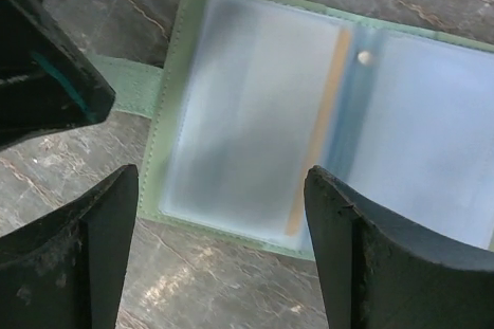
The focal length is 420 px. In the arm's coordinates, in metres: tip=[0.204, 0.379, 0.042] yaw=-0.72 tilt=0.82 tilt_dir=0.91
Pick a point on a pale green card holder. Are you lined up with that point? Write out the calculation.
Pale green card holder: pixel (150, 93)
Spot straight below the gripper: (223, 164)
Error right in the image ≈ -0.031 m
Error up in the image ≈ 0.030 m
Image right, in the arm's axes = (cos(yaw), sin(yaw)) = (cos(-0.72), sin(-0.72)) = (0.752, -0.659)
Image up, in the arm's axes = (-sin(yaw), cos(yaw)) = (0.659, 0.752)
Move = error right × image right + error up × image up = -0.031 × (0.752, -0.659) + 0.030 × (0.659, 0.752) = (-0.004, 0.043) m
Goal = tip + move = (0.204, 0.379) + (-0.004, 0.043) = (0.200, 0.422) m
Length of the move = √((-0.004)² + 0.043²) = 0.043 m
Lined up (within 0.02 m)? 0.043 ≥ 0.02, so no
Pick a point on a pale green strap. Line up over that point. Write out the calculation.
Pale green strap: pixel (134, 80)
Spot straight below the gripper: (223, 164)
Error right in the image ≈ -0.037 m
Error up in the image ≈ 0.035 m
Image right, in the arm's axes = (cos(yaw), sin(yaw)) = (cos(-0.72), sin(-0.72)) = (0.752, -0.659)
Image up, in the arm's axes = (-sin(yaw), cos(yaw)) = (0.659, 0.752)
Move = error right × image right + error up × image up = -0.037 × (0.752, -0.659) + 0.035 × (0.659, 0.752) = (-0.005, 0.051) m
Goal = tip + move = (0.204, 0.379) + (-0.005, 0.051) = (0.199, 0.430) m
Length of the move = √((-0.005)² + 0.051²) = 0.051 m
Lined up before the move (within 0.02 m)? 0.051 ≥ 0.02, so no
